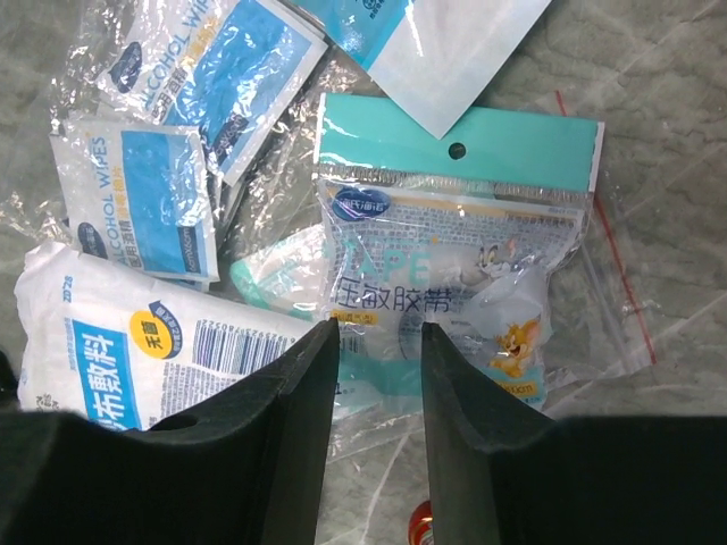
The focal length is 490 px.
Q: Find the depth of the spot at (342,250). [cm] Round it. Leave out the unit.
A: 14
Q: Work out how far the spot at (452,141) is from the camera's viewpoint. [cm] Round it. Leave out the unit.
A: 13
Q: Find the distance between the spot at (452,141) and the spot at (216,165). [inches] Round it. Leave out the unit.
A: 3
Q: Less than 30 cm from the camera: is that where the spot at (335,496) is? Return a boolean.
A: true
